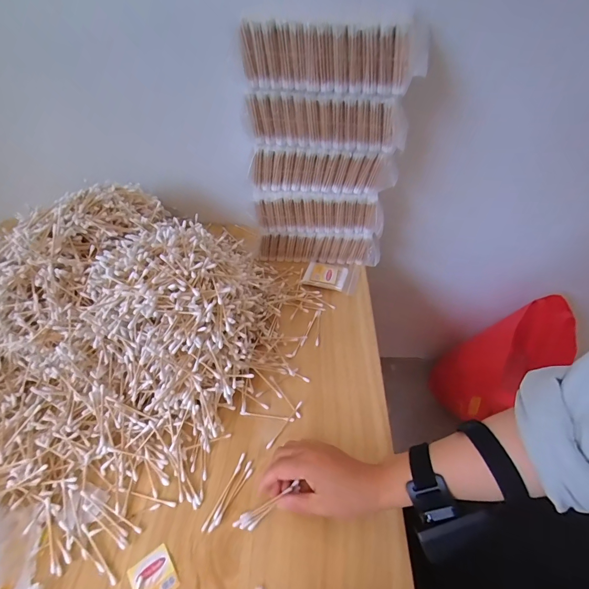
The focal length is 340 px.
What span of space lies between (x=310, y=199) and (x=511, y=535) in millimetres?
488

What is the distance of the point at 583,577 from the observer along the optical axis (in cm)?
31.7

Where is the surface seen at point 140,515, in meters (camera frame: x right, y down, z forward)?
(-0.169, 0.243, 0.371)

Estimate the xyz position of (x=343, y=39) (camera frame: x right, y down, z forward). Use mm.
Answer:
(55, -291, 385)

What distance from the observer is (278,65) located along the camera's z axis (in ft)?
1.376

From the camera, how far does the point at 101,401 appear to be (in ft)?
1.371

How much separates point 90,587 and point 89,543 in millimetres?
37

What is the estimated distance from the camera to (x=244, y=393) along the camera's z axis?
18.02 inches

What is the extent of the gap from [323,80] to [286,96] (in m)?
0.051

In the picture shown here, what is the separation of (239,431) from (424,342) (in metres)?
0.757

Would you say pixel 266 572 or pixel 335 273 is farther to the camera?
pixel 335 273

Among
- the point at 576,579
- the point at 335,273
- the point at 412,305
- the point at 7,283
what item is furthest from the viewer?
the point at 412,305

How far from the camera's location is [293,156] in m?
0.508

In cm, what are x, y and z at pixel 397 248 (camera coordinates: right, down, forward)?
(23.8, -10.7, 78.4)

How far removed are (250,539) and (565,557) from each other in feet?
1.009

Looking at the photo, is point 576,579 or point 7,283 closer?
point 576,579

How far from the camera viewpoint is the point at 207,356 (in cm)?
40.6

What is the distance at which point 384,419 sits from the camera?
456mm

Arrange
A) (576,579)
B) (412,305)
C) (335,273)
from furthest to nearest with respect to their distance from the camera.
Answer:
(412,305) → (335,273) → (576,579)

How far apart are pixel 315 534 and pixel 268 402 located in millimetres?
158

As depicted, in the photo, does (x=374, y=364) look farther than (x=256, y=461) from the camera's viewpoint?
Yes

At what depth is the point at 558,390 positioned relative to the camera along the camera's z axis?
291 mm

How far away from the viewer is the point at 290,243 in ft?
2.051
